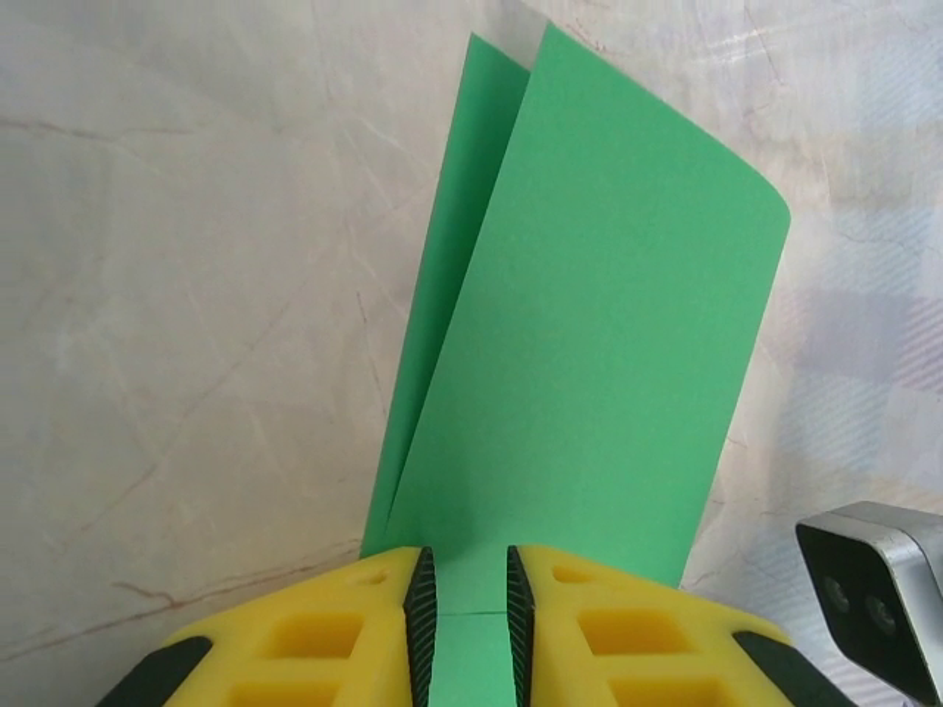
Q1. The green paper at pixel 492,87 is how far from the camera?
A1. Approximately 88 mm.

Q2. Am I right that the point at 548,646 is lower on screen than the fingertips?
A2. Yes.

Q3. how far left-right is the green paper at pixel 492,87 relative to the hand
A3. Probably 4 mm to the right.

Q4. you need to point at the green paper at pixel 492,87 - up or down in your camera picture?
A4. That's a move up.

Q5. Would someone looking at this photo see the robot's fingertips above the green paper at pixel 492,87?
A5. No.

